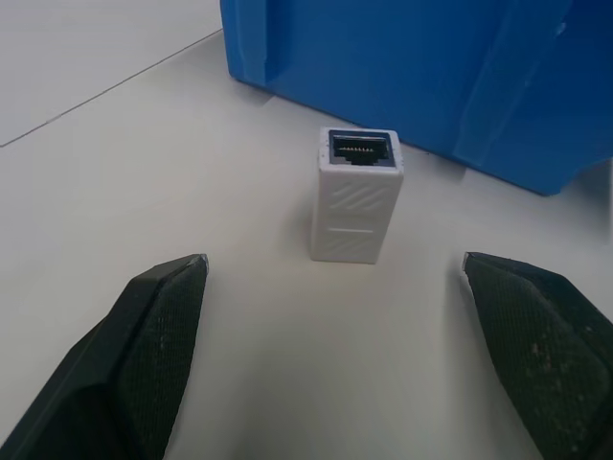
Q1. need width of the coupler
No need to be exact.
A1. About 2 cm.

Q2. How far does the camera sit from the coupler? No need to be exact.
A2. 9 cm or so.

